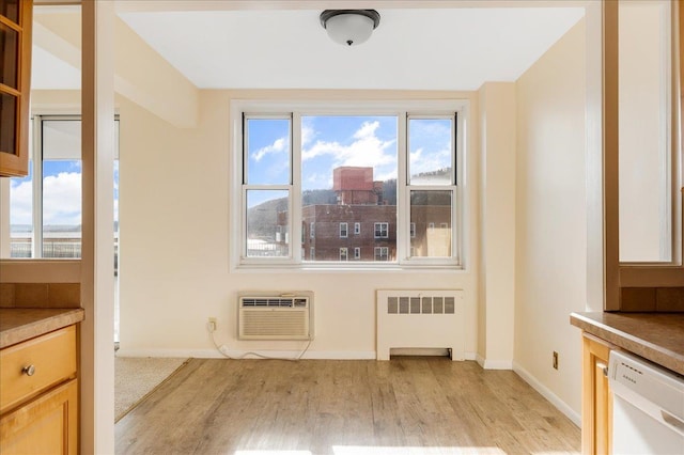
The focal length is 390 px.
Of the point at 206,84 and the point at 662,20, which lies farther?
the point at 206,84

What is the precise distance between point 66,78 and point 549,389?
181 inches

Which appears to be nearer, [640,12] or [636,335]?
[636,335]

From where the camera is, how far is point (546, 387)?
2.81 metres

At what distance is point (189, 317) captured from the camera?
11.9ft

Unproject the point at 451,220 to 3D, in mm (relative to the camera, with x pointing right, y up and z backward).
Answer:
(1071, 68, -3789)

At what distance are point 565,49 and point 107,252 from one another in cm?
292

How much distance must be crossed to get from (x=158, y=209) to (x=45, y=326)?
2498mm

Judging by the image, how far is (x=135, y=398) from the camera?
2764 mm

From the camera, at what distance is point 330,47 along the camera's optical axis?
2.72 m

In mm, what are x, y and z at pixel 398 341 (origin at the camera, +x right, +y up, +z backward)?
(518, -1051, -3578)

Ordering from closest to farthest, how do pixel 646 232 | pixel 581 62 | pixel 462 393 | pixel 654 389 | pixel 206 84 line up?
pixel 654 389, pixel 646 232, pixel 581 62, pixel 462 393, pixel 206 84

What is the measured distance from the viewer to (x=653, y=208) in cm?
187

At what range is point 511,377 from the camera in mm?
3195

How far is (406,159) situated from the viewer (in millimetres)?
3795

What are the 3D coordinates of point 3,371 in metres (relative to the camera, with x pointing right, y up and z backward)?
(-0.99, -0.42, -1.14)

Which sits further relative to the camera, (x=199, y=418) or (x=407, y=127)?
(x=407, y=127)

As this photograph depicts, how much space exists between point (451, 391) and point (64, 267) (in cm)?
260

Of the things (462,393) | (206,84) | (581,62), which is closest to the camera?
(581,62)

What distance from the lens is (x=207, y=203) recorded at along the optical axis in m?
3.63

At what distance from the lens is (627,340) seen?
1165 millimetres

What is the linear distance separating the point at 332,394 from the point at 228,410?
742 mm

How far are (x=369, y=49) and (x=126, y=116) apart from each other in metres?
2.40
